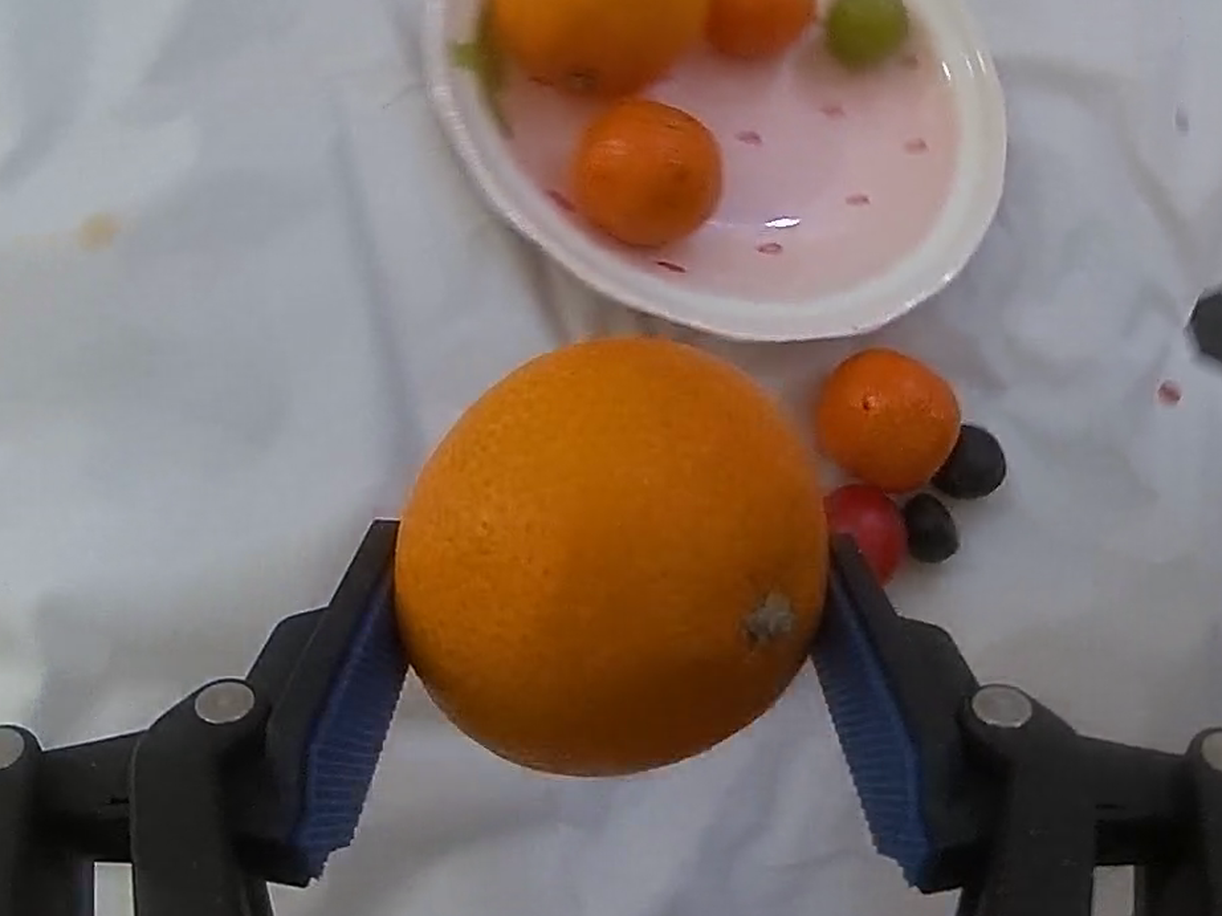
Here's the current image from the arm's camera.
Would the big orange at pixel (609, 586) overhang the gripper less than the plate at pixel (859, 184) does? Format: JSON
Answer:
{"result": "yes"}
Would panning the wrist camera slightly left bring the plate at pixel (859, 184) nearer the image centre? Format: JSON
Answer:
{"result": "no"}
